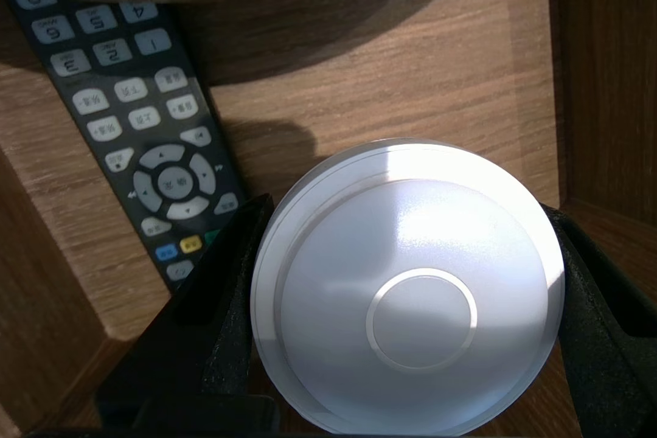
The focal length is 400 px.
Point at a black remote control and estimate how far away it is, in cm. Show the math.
Position in the image: (146, 140)
Endpoints: (89, 146), (200, 83)
Span in pixels = sqrt((200 - 89)^2 + (146 - 83)^2) = 128 px
Physical span: about 4.8 cm
Depth = focal length * physical span / span in pixels = 400 * 4.8 / 128 = 15.0 cm
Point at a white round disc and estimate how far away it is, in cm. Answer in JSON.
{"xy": [408, 286], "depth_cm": 8.6}
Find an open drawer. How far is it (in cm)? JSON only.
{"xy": [408, 79], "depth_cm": 18.3}
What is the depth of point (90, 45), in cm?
13.7
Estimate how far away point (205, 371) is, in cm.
6.6
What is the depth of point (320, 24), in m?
0.169
